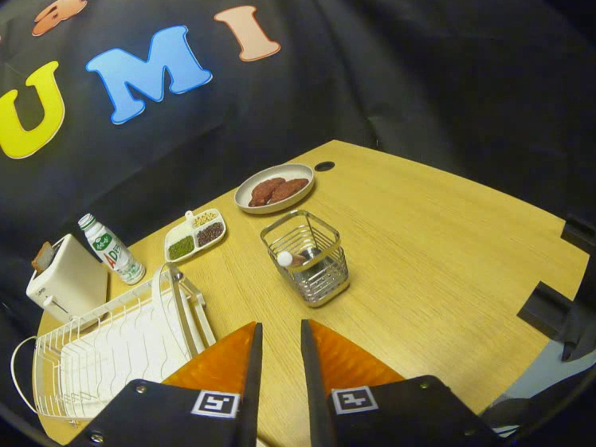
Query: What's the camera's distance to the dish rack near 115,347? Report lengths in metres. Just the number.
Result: 0.306
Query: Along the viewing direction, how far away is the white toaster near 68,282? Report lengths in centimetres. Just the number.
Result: 32.9
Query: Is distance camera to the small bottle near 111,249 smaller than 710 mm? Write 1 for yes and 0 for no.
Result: 1
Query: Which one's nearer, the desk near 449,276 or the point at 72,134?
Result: desk near 449,276
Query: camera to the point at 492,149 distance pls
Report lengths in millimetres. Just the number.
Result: 643
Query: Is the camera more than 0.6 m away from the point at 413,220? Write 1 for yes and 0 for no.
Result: 0
